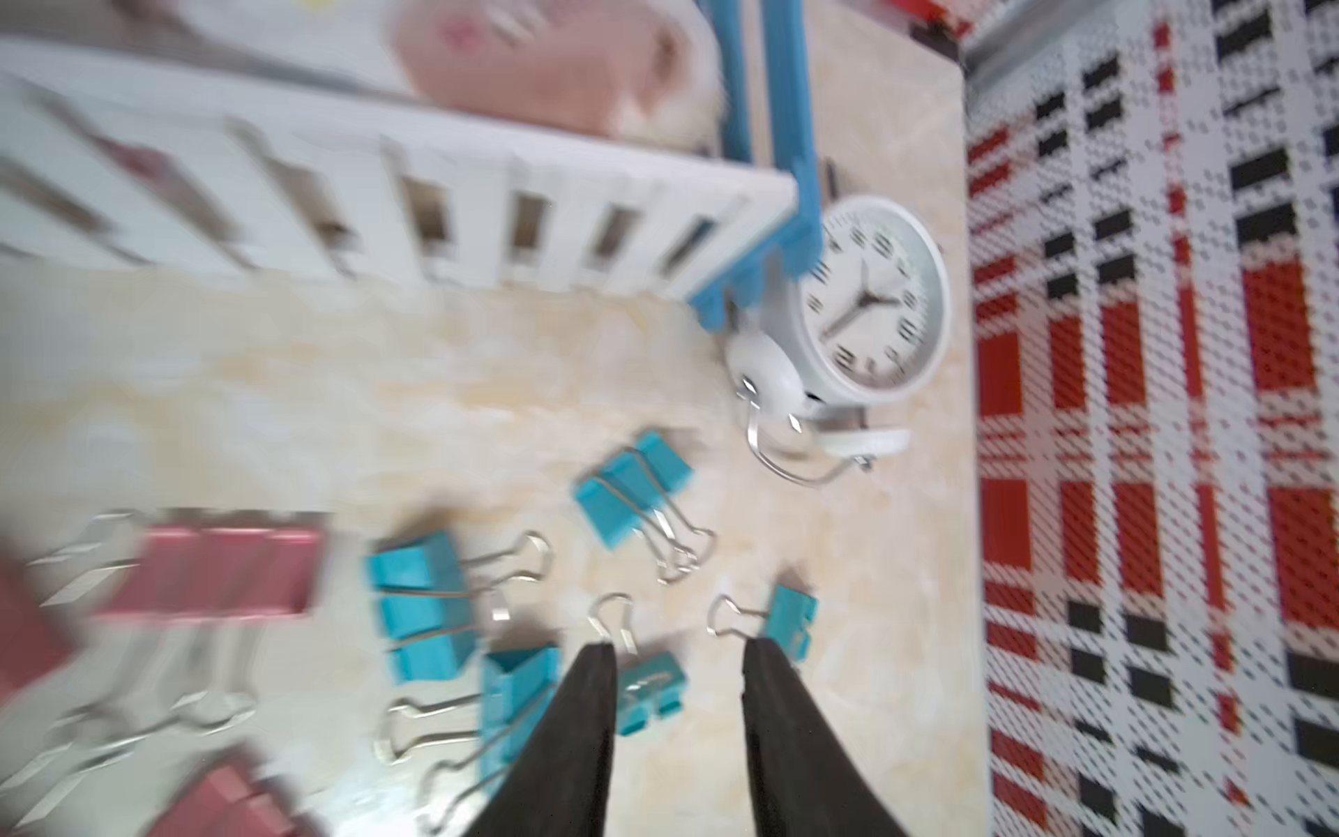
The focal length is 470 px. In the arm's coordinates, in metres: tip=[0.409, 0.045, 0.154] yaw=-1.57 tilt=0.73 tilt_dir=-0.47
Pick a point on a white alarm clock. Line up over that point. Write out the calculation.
White alarm clock: pixel (844, 344)
Going straight down, the gripper lands at: (565, 575)
Gap right in the picture ≈ 0.131 m
Gap up in the picture ≈ 0.110 m
Picture right, in the arm's axes = (cos(yaw), sin(yaw)) = (cos(-1.57), sin(-1.57)) = (0.001, -1.000)
Picture up, in the arm's axes = (-sin(yaw), cos(yaw)) = (1.000, 0.001)
Move = gap right × picture right + gap up × picture up = 0.131 × (0.001, -1.000) + 0.110 × (1.000, 0.001) = (0.110, -0.131) m
Target = tip + move = (0.409, 0.045) + (0.110, -0.131) = (0.519, -0.086) m
Distance to move = √(0.110² + (-0.131)²) = 0.171 m
Lined up before the move (within 0.02 m)? 0.171 ≥ 0.02, so no
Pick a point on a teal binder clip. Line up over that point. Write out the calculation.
Teal binder clip: pixel (788, 620)
Going straight down, the gripper lands at: (565, 575)
Gap right in the picture ≈ 0.121 m
Gap up in the picture ≈ -0.027 m
Picture right, in the arm's axes = (cos(yaw), sin(yaw)) = (cos(-1.57), sin(-1.57)) = (0.001, -1.000)
Picture up, in the arm's axes = (-sin(yaw), cos(yaw)) = (1.000, 0.001)
Move = gap right × picture right + gap up × picture up = 0.121 × (0.001, -1.000) + (-0.027) × (1.000, 0.001) = (-0.027, -0.121) m
Target = tip + move = (0.409, 0.045) + (-0.027, -0.121) = (0.382, -0.076) m
Distance to move = √((-0.027)² + (-0.121)²) = 0.124 m
Lined up before the move (within 0.02 m)? 0.124 ≥ 0.02, so no
